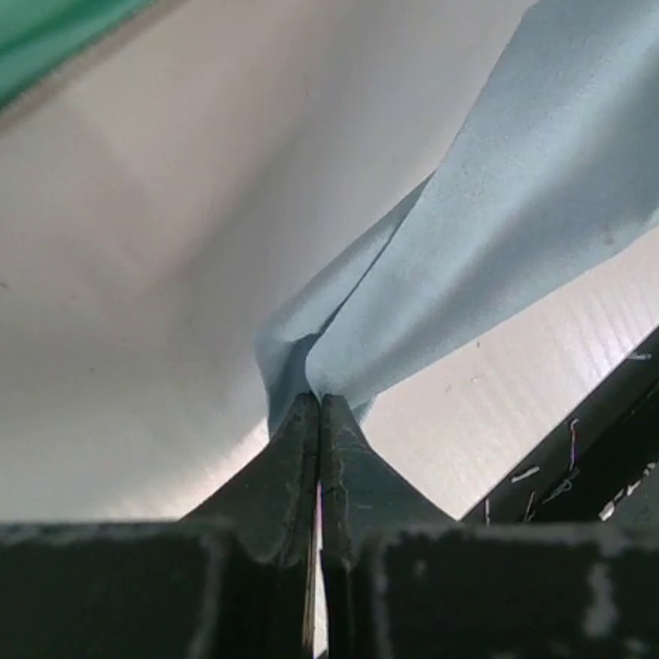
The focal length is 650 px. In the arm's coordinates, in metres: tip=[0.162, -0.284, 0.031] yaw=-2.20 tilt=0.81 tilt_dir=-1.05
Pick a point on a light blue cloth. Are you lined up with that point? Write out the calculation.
Light blue cloth: pixel (656, 79)
Where the gripper would land if it went straight down: (287, 389)
Error right in the picture ≈ 0.069 m
Error up in the picture ≈ 0.073 m
Picture right, in the arm's axes = (cos(yaw), sin(yaw)) = (cos(-2.20), sin(-2.20)) = (-0.589, -0.808)
Picture up, in the arm's axes = (-sin(yaw), cos(yaw)) = (0.808, -0.589)
Move = error right × picture right + error up × picture up = 0.069 × (-0.589, -0.808) + 0.073 × (0.808, -0.589) = (0.018, -0.099) m
Goal = tip + move = (0.162, -0.284) + (0.018, -0.099) = (0.180, -0.383) m
Length of the move = √(0.018² + (-0.099)²) = 0.101 m
Lined up (within 0.02 m)? 0.101 ≥ 0.02, so no
